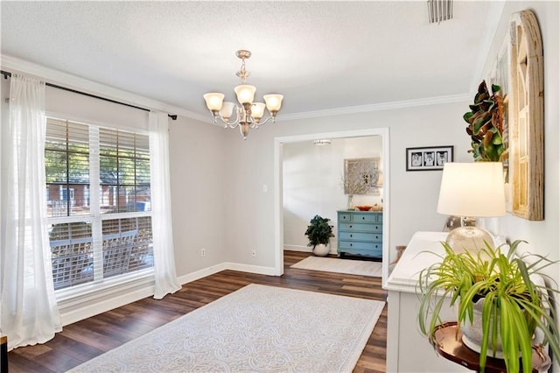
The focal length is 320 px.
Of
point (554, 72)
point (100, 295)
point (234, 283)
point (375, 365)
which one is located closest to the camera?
point (554, 72)

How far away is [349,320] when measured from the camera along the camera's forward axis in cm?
324

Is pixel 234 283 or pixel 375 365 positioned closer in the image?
pixel 375 365

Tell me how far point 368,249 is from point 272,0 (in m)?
5.09

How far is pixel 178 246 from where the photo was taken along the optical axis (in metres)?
4.56

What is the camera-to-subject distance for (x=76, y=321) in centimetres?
329

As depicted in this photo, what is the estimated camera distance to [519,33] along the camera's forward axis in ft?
4.59

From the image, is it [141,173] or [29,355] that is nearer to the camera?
[29,355]

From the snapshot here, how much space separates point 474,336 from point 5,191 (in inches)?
138

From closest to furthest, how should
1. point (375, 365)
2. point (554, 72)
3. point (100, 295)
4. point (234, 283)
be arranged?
point (554, 72), point (375, 365), point (100, 295), point (234, 283)

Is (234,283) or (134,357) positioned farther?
(234,283)

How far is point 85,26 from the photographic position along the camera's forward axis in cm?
222

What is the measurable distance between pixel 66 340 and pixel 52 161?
1.68 meters

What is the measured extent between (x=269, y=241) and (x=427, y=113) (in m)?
2.94

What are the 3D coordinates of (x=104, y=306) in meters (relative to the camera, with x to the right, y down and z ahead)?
(-1.95, 1.33, 3.59)

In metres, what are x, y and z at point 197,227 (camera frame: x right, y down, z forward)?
(-1.25, 0.62, 4.90)

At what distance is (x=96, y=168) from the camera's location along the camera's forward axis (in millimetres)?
3553

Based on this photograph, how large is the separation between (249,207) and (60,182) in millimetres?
2730

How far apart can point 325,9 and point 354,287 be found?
11.5 feet

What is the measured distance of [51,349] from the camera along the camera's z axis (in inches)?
107

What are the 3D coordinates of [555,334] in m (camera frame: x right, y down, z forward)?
(0.76, 0.41, 0.89)

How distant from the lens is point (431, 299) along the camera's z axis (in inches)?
57.2

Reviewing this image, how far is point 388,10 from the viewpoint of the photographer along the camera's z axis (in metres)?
2.03
